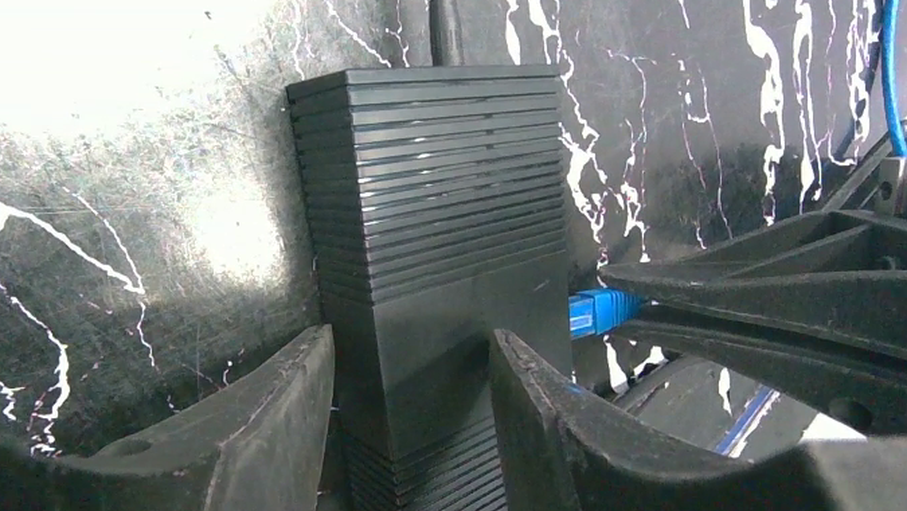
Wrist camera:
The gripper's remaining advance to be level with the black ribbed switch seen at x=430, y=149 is 2.6 cm.
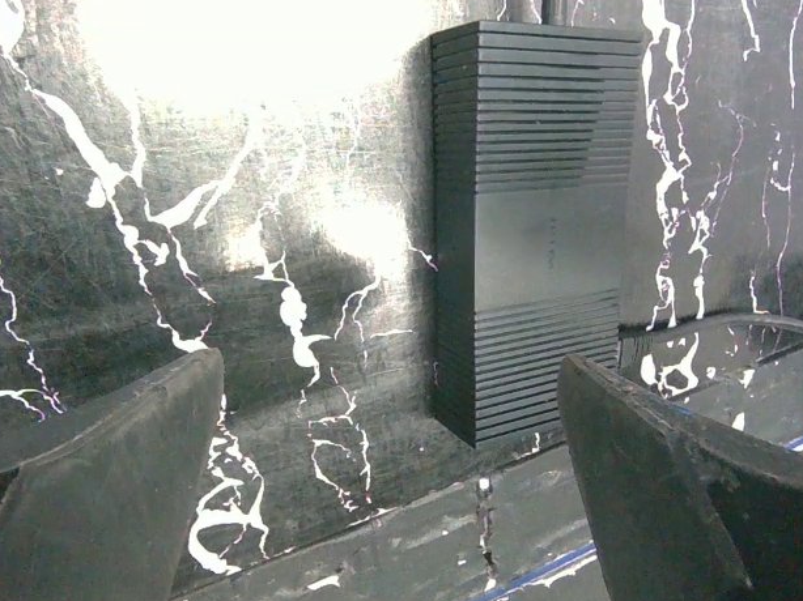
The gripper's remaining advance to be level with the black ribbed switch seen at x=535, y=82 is 8.1 cm.
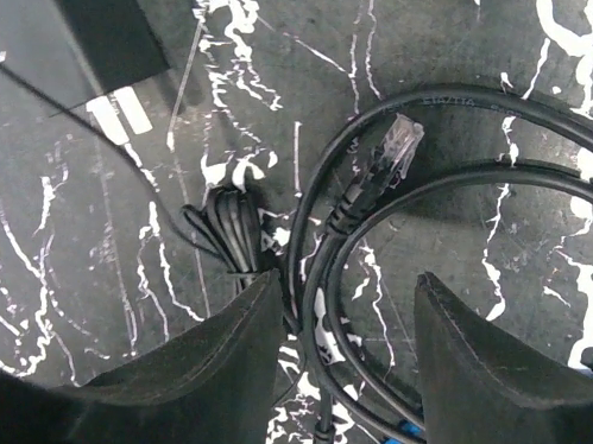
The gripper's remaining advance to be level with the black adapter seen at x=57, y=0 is 5.3 cm.
